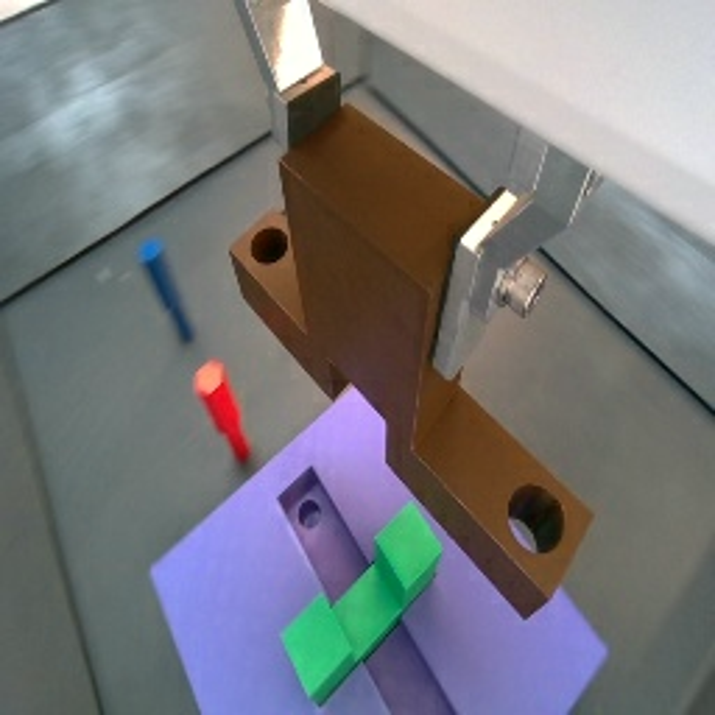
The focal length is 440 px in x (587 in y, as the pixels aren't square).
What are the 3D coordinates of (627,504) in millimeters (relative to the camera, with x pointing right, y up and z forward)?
(244, -94, 380)

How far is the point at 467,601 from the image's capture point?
0.999 ft

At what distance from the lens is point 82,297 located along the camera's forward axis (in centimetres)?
51.4

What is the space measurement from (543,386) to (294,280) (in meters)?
0.308

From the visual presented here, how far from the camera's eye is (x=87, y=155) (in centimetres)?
53.4

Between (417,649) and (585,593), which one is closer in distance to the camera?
(417,649)

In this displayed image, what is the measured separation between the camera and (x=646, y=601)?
1.134 ft

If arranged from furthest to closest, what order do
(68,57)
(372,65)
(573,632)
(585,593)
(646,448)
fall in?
(372,65)
(68,57)
(646,448)
(585,593)
(573,632)

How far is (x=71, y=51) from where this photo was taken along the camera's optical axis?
51.9cm

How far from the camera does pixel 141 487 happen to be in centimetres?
41.0

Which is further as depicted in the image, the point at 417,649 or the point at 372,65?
the point at 372,65

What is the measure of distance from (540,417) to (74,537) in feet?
1.447

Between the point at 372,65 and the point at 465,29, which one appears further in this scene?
the point at 372,65

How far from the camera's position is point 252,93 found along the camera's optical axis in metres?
0.607

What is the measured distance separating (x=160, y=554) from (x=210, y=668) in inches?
4.62

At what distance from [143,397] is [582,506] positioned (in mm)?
414

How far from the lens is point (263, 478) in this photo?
0.350m

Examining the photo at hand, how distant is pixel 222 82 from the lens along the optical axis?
1.934 ft

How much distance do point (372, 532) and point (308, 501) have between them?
63 mm

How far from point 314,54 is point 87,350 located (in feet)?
1.442

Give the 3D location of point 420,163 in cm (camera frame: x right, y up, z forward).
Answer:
(2.3, 4.8, 14.2)

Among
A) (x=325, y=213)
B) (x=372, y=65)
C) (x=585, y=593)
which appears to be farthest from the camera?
(x=372, y=65)

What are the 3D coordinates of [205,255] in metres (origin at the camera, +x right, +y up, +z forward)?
(-0.176, 0.096, 0.533)
